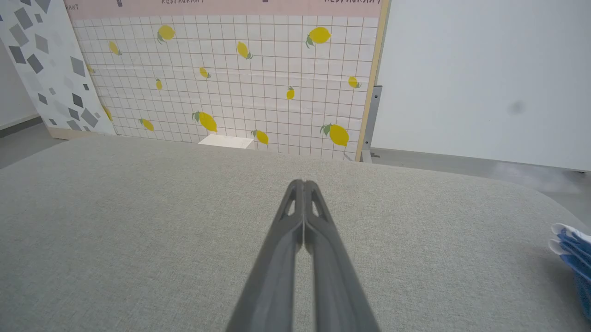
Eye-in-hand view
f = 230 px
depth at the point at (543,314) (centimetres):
20.1
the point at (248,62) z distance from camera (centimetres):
86.4
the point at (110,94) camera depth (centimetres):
107.5
